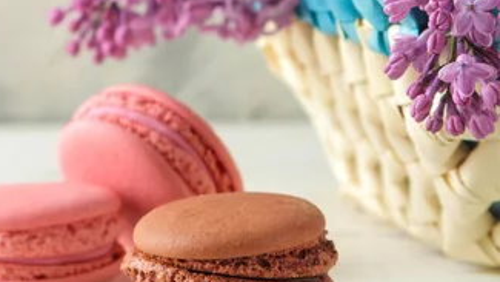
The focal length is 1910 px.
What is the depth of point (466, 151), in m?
0.437
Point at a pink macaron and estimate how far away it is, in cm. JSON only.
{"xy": [25, 239], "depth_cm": 44.0}
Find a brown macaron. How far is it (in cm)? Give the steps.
Location: (233, 262)
Edges: (122, 265), (336, 261)
Size in the image = √((336 - 122)² + (265 - 261)²) = 214 px
Real size ≈ 4.6 cm
Depth = focal length × real size / size in the image = 1910 × 4.6 / 214 = 41.1 cm
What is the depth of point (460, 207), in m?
0.442
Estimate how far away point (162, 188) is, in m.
0.457
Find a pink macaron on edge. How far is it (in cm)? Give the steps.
Location: (182, 114)
Edges: (108, 88), (240, 176)
Size in the image = √((240 - 108)² + (176 - 88)²) = 159 px
Real size ≈ 3.9 cm
Depth = focal length × real size / size in the image = 1910 × 3.9 / 159 = 46.8 cm
